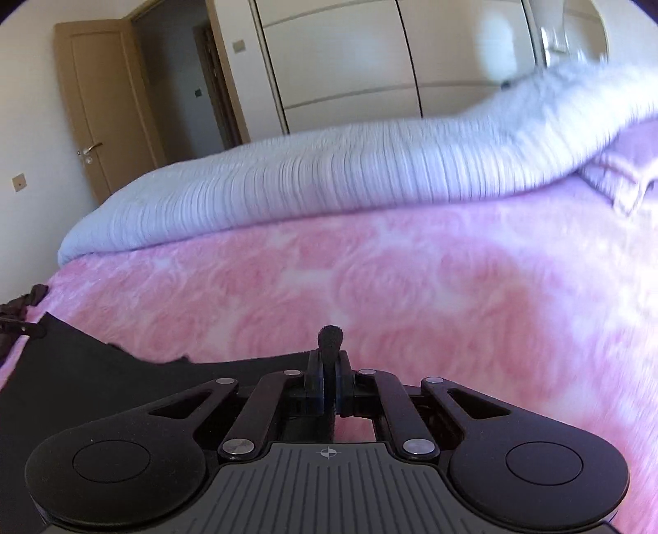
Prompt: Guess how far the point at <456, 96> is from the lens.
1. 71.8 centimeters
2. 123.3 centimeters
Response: 2

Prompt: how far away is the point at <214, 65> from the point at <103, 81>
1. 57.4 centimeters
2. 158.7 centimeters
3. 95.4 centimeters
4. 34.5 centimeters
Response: 3

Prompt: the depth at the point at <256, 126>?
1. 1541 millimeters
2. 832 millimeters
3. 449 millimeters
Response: 1

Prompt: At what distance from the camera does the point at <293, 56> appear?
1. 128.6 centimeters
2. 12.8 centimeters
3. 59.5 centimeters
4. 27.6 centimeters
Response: 1

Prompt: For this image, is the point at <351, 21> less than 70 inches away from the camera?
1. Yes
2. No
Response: 1

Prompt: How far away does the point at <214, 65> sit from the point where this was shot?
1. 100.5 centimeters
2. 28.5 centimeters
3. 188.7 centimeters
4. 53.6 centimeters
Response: 3

